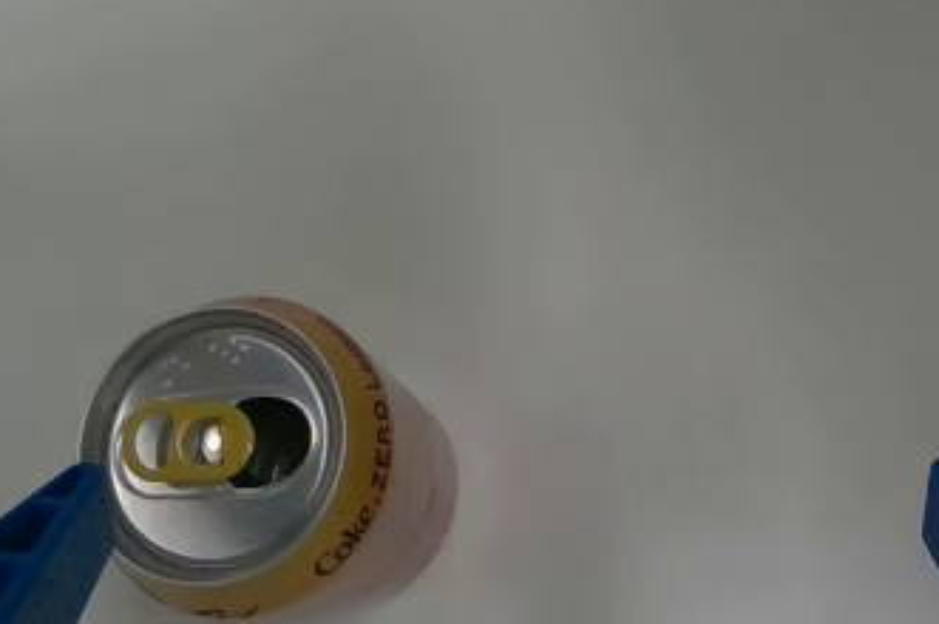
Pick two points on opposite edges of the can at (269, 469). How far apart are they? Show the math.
Physical span ~ 6.1 cm
Edge pixels: (244, 298), (290, 603)
Apparent span = sqrt((290 - 244)**2 + (603 - 298)**2) = 308 px
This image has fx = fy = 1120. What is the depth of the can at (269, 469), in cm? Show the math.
Depth = focal length * physical span / apparent span = 1120 * 6.1 / 308 = 22.2 cm
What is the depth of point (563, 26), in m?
0.381
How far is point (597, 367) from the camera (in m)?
0.340
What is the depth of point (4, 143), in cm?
38.3
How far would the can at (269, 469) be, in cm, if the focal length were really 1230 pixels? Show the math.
Depth = focal length * physical span / apparent span = 1230 * 6.1 / 308 = 24.4 cm
